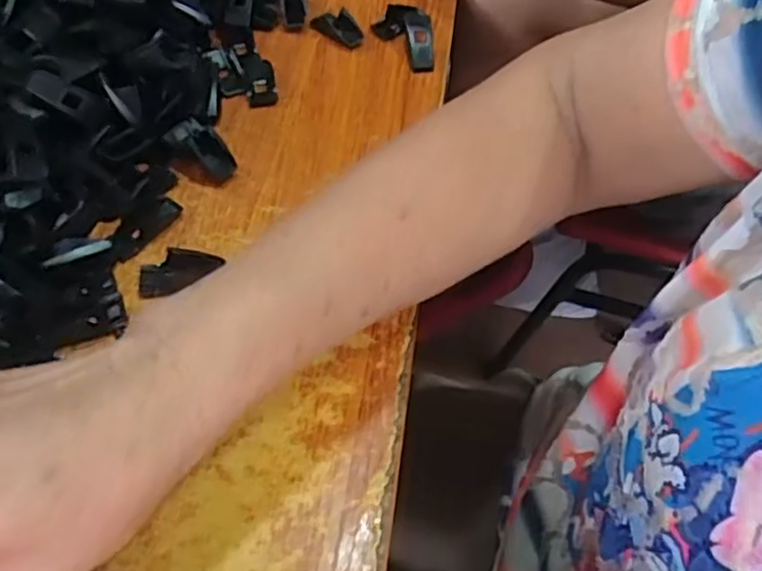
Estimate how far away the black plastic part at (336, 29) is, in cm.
50.1
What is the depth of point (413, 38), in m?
0.49
